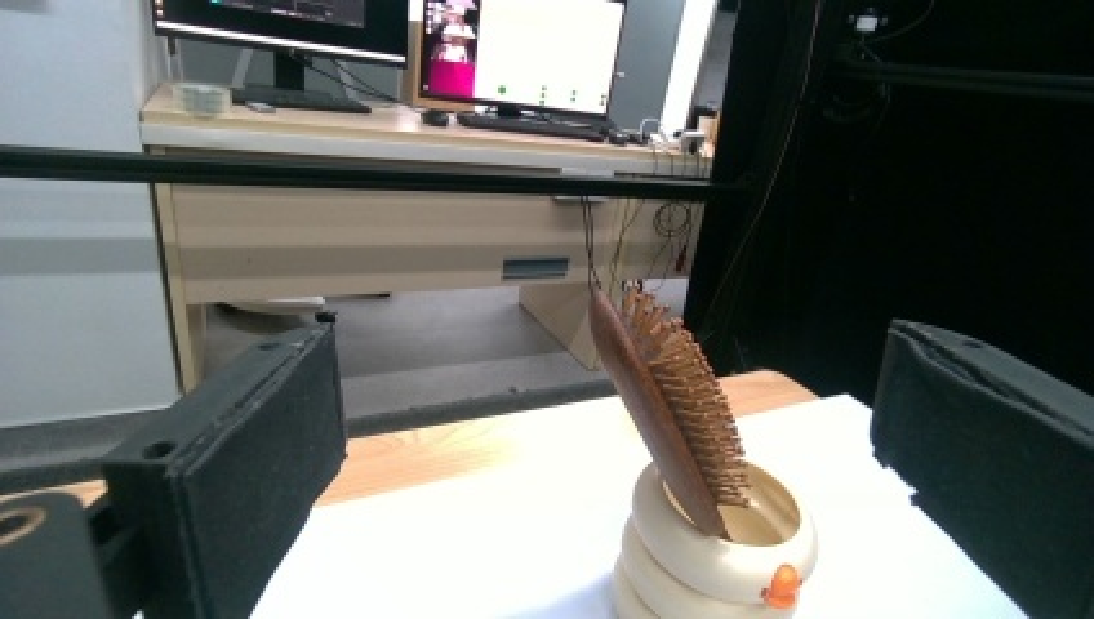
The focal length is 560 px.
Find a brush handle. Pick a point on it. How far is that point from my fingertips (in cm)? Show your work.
Where the fingertips would meet: pixel (595, 346), depth ≈ 11.4 cm
Brush handle: pixel (636, 383), depth ≈ 23.4 cm
Ahead = object depth − fingertip depth = 23.4 − 11.4 = 12.0 cm
Right of the fingertips ≈ 2.7 cm
Down from the fingertips ≈ 2.3 cm
Distance = √(ahead² + right² + down²) = √(12.0² + 2.7² + 2.3²) = 12.5 cm
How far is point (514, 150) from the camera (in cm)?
142.0
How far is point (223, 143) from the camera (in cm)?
111.8
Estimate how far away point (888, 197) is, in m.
1.361
